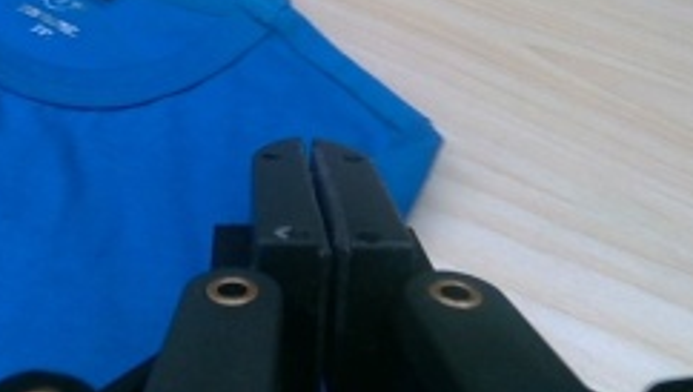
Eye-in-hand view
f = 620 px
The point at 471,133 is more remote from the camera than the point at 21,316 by 5.1 cm.
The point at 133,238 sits 15.8 cm from the camera.
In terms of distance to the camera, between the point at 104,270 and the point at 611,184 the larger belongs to the point at 611,184.
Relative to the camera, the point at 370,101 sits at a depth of 19.3 cm.
